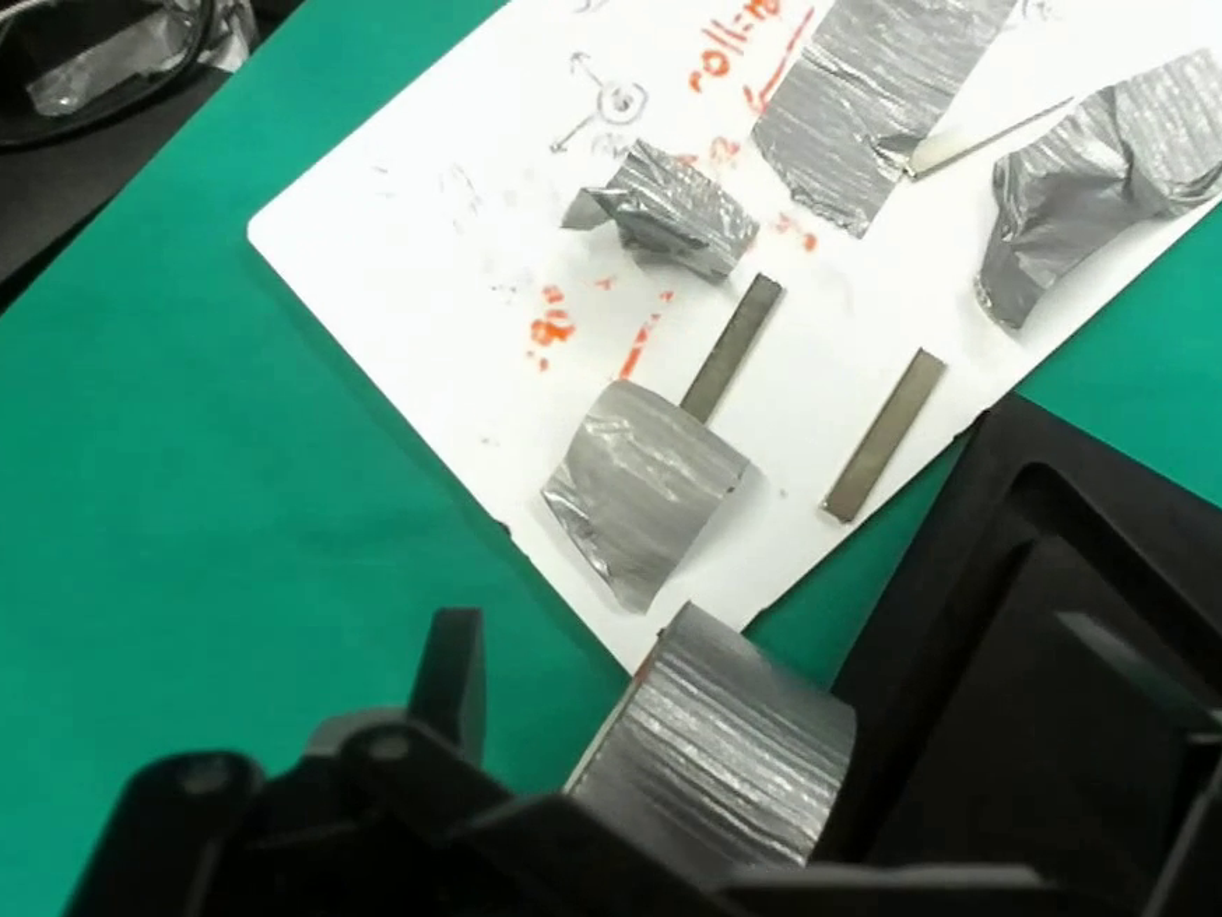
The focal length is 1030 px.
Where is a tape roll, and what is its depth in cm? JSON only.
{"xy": [710, 770], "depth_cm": 22.2}
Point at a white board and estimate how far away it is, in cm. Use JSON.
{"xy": [413, 239], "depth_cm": 33.3}
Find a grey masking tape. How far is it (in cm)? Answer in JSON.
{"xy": [1145, 151], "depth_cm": 32.1}
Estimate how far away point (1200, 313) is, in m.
0.320
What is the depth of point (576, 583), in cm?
31.8
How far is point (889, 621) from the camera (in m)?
0.298
